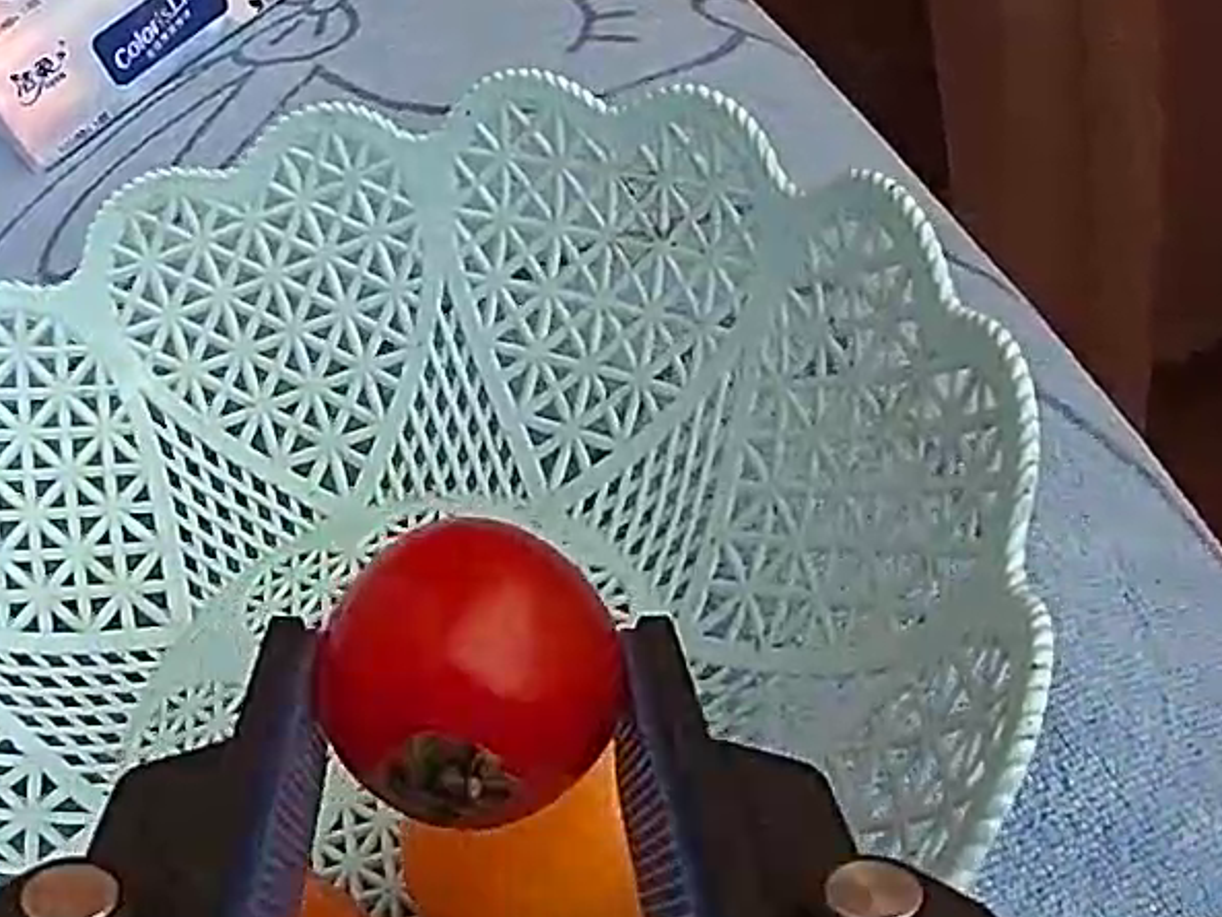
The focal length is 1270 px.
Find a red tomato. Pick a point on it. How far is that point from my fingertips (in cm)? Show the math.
Where the fingertips would meet: at (470, 689), depth ≈ 12.9 cm
Red tomato: at (466, 678), depth ≈ 10.9 cm
Forward = object depth - fingertip depth = 10.9 - 12.9 = -2.0 cm
Right of the fingertips ≈ -0.1 cm
Down from the fingertips ≈ -0.7 cm
Total distance = √(forward² + right² + down²) = √((-2.0)² + (-0.1)² + (-0.7)²) = 2.1 cm
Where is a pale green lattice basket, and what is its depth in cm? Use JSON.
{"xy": [569, 316], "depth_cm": 23.5}
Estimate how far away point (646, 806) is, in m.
0.099
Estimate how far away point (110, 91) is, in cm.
41.6
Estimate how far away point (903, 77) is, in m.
1.264
